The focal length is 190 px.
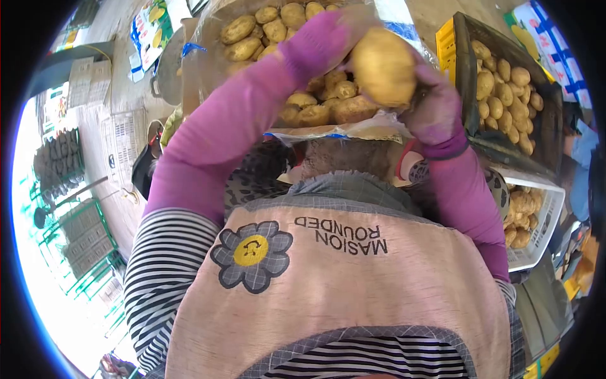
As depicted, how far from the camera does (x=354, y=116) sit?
0.382m

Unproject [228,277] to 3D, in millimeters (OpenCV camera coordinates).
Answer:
(-59, 62, 123)

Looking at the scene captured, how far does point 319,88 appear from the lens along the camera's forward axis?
0.455m

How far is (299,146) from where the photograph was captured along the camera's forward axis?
2.365 feet

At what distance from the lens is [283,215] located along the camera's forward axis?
17.7cm

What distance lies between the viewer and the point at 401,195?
33.1 centimetres

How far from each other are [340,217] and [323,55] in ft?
0.539

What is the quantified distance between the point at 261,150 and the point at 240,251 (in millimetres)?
416

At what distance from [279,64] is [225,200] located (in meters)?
0.293

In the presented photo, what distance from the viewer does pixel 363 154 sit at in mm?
680

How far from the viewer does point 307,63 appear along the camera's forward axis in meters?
0.168

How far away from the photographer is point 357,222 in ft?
0.604

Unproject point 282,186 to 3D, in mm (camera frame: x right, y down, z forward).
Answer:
(-67, -16, 474)

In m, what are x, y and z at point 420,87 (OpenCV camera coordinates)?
(0.139, -0.131, 0.185)

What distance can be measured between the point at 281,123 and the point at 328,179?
20.0 cm

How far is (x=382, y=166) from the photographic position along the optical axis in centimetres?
67.9

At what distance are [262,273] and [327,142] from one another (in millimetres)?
612
